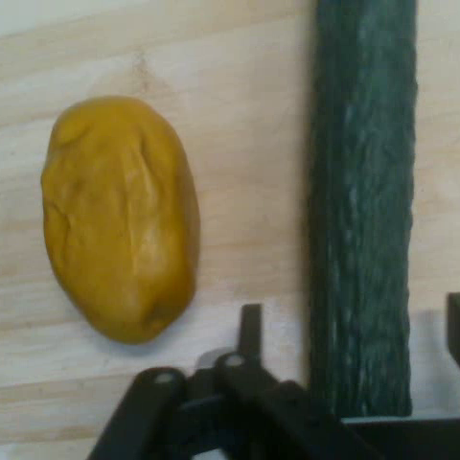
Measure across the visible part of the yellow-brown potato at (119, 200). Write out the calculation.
True span ≈ 9.0 cm
Opposite edges: (114, 96), (128, 342)
Span in pixels = sqrt((128 - 114)^2 + (342 - 96)^2) = 246 px
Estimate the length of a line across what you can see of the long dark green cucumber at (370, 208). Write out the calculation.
True span ≈ 3.5 cm
Opposite edges: (308, 207), (410, 209)
Span in pixels = sqrt((410 - 308)^2 + (209 - 207)^2) = 102 px
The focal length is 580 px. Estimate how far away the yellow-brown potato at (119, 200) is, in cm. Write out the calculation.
Distance from the camera = focal length * true span / span in pixels = 580 * 9.0 / 246 = 21.2 cm
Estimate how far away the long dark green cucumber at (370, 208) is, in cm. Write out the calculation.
Distance from the camera = focal length * true span / span in pixels = 580 * 3.5 / 102 = 19.9 cm
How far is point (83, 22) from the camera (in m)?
0.277
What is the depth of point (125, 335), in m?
0.204
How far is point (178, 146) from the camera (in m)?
0.221
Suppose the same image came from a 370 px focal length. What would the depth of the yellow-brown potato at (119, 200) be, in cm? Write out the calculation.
Distance from the camera = focal length * true span / span in pixels = 370 * 9.0 / 246 = 13.5 cm
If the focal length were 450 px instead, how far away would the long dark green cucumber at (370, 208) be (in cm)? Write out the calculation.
Distance from the camera = focal length * true span / span in pixels = 450 * 3.5 / 102 = 15.4 cm
